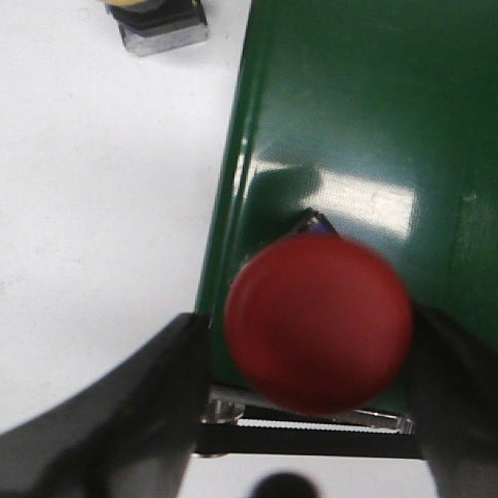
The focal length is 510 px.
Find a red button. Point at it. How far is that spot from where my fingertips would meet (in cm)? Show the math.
Where the fingertips would meet: at (303, 373), depth ≈ 11.6 cm
Red button: at (320, 324), depth ≈ 10.6 cm
Forward = object depth - fingertip depth = 10.6 - 11.6 = -1.0 cm
Right of the fingertips ≈ 0.3 cm
Down from the fingertips ≈ -1.3 cm
Distance = sqrt(forward^2 + right^2 + down^2) = sqrt((-1.0)^2 + 0.3^2 + (-1.3)^2) = 1.7 cm
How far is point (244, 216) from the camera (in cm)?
17.6
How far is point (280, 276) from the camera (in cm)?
10.6
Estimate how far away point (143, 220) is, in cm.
24.3
